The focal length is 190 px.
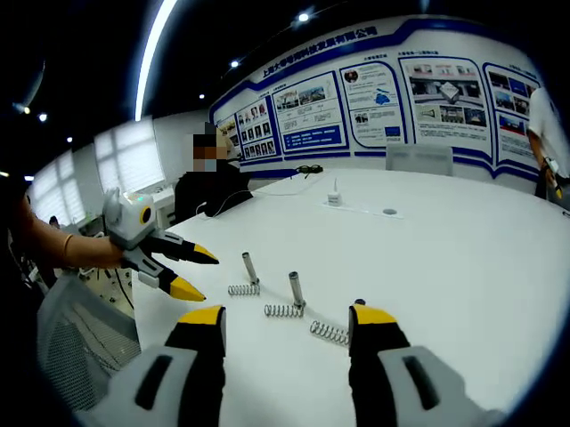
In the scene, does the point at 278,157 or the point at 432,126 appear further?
the point at 278,157

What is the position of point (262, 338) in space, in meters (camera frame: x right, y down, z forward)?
(-0.032, 0.146, 0.195)

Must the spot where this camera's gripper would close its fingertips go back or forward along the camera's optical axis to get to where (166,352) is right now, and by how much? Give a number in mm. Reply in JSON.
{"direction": "back", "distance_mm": 77}

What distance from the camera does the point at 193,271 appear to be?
35.6 centimetres

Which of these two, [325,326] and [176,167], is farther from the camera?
[176,167]

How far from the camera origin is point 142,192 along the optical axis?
335.5cm

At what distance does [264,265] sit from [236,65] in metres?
3.419

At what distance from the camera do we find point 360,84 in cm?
165.1

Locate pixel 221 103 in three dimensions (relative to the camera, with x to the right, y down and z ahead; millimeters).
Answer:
(-1570, -2724, 3565)

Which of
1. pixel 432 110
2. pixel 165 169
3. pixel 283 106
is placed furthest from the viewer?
pixel 165 169

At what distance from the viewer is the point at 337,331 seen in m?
0.186

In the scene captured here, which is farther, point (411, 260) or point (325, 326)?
point (411, 260)

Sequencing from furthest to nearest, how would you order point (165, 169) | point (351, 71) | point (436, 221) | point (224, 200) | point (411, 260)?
1. point (165, 169)
2. point (351, 71)
3. point (224, 200)
4. point (436, 221)
5. point (411, 260)

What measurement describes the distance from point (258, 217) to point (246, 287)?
1.059 ft

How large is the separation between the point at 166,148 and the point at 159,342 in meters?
4.775

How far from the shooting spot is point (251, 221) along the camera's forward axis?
56.8 cm

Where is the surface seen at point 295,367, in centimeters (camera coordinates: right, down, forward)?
(0.7, 15.6, 15.2)

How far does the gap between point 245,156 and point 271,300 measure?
3910mm

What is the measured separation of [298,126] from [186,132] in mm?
3135

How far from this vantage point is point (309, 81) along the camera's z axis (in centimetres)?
204.8

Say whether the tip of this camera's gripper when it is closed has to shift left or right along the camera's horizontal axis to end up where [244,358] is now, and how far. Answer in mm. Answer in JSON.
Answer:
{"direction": "left", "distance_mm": 55}

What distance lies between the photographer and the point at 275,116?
108.16 inches

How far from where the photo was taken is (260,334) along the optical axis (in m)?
0.202

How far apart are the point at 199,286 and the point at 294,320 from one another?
19.9 centimetres

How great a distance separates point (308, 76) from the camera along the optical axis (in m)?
2.018

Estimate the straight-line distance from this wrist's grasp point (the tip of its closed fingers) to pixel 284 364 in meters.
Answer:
0.100

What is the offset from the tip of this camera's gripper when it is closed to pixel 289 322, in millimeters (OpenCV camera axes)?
(-3, 69, 89)
